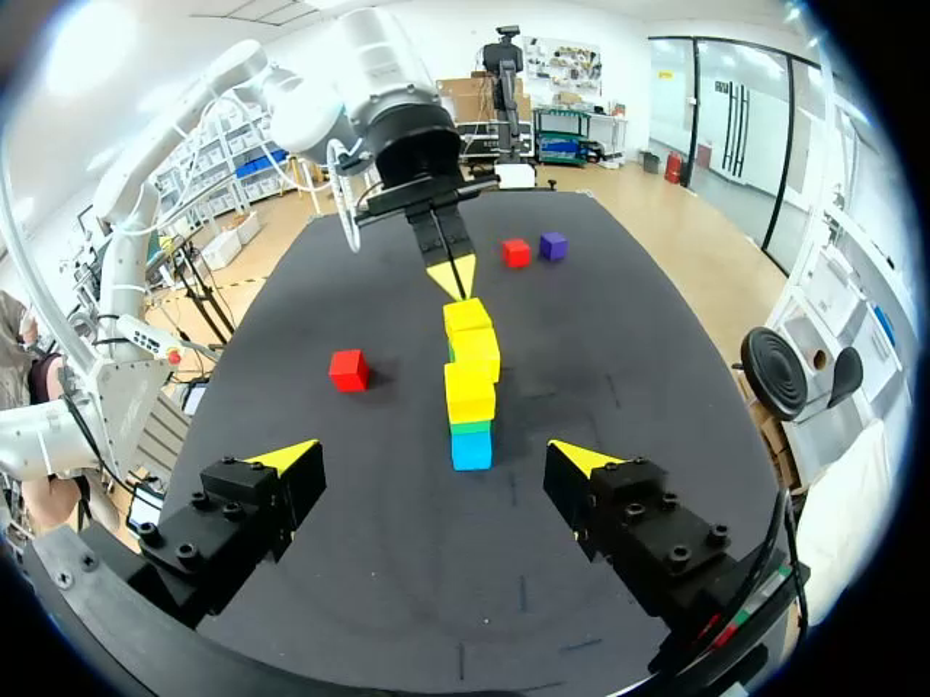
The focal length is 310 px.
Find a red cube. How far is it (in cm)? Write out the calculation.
Location: (346, 366)
Edges: (348, 350), (348, 391)
Size in pixels = 391 - 350 = 41 px
Actual size ~ 4.1 cm
Depth = focal length * actual size / size in pixels = 310 * 4.1 / 41 = 31.0 cm
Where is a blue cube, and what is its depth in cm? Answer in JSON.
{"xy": [470, 446], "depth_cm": 22.2}
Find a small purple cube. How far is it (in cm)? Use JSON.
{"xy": [554, 246], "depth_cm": 41.8}
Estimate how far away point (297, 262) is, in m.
0.516
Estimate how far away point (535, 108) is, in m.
3.037
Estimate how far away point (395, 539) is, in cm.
19.9
